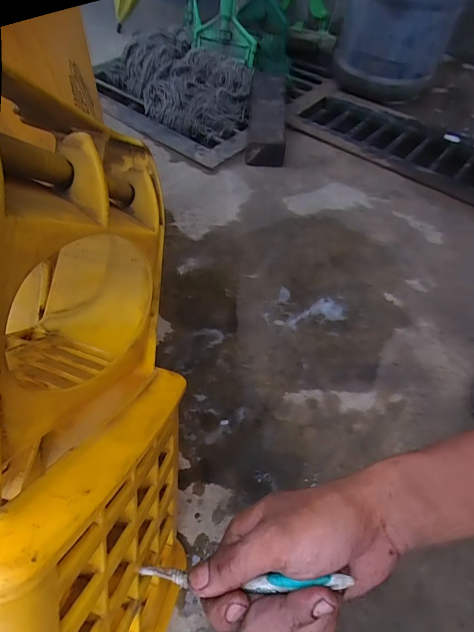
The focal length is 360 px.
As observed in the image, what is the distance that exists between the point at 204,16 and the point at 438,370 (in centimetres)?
104.1

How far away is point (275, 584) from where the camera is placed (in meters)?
0.229

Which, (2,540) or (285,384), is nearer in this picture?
(2,540)

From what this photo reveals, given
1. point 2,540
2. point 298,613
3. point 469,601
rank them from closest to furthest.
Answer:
point 2,540
point 298,613
point 469,601

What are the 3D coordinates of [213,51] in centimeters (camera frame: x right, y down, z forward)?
(-6.0, -67.0, 92.3)

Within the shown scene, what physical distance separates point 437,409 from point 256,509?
1.030 ft

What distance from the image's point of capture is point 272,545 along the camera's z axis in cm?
22.3

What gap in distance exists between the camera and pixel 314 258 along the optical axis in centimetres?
61.8

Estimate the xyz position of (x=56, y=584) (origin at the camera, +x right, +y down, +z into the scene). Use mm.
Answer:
(-82, 121, 165)

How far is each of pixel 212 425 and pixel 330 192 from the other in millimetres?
519

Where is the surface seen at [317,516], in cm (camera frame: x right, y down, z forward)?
(5.0, 12.5, 22.8)

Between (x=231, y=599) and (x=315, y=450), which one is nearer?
(x=231, y=599)

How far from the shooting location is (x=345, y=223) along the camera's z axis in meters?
0.675

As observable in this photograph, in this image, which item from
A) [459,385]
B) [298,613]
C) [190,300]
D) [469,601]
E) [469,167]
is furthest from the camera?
[469,167]

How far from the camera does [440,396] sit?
0.470m

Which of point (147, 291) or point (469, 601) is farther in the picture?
point (469, 601)

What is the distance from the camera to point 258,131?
784 millimetres

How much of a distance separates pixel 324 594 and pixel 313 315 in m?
0.377

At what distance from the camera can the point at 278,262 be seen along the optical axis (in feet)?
2.030

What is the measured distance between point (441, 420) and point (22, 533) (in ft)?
1.494

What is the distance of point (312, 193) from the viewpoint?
2.360ft

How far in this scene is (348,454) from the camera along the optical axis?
0.430 meters

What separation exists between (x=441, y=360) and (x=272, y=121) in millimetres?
588
